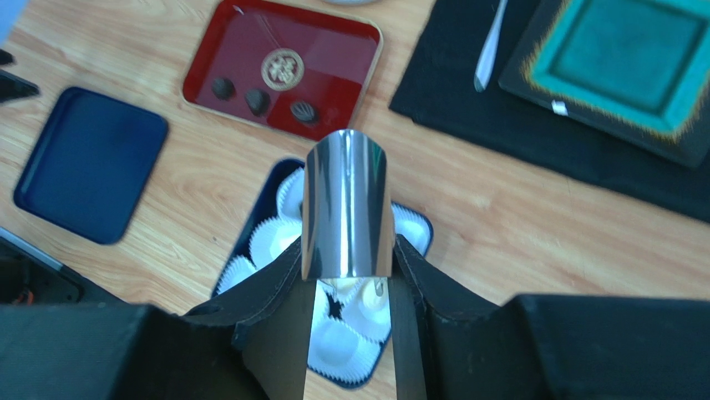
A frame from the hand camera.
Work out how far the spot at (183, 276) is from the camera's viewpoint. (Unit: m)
0.442 m.

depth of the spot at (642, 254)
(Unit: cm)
I'd estimate 36.2 cm.

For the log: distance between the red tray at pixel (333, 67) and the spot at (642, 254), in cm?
40.0 cm or so.

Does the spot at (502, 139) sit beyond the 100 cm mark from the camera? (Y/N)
N

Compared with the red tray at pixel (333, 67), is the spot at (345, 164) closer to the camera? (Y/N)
Y

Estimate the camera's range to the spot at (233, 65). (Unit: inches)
Its depth is about 18.8 in.

